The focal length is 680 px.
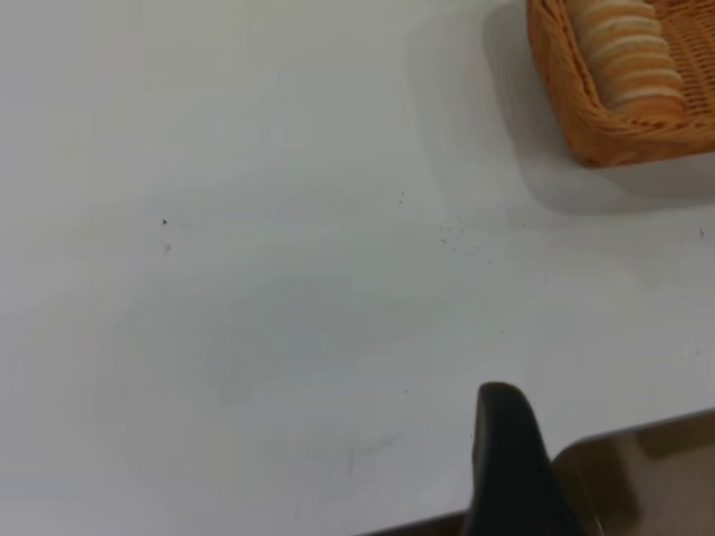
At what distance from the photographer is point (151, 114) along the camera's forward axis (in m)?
0.514

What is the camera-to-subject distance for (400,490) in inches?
15.88

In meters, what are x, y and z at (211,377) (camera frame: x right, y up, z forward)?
(-0.096, -0.064, 0.429)

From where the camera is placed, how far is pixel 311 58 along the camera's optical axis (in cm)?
54.1

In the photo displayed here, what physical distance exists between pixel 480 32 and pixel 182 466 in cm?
39.9

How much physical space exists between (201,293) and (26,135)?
7.32 inches

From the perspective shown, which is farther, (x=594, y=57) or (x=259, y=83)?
(x=259, y=83)

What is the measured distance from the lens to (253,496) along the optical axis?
15.74 inches

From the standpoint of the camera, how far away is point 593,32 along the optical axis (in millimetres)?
481

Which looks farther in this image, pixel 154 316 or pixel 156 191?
pixel 156 191

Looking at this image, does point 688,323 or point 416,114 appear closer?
point 688,323

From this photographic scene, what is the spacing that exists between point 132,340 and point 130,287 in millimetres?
37

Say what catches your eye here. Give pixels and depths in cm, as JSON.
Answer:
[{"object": "bread", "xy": [631, 50], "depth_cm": 46.7}]

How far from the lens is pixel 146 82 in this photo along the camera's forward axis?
527 millimetres

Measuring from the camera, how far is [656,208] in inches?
19.34

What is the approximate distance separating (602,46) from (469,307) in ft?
0.668

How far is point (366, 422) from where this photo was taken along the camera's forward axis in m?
0.419

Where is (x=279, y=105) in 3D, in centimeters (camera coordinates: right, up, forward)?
(-6.5, 13.0, 52.1)
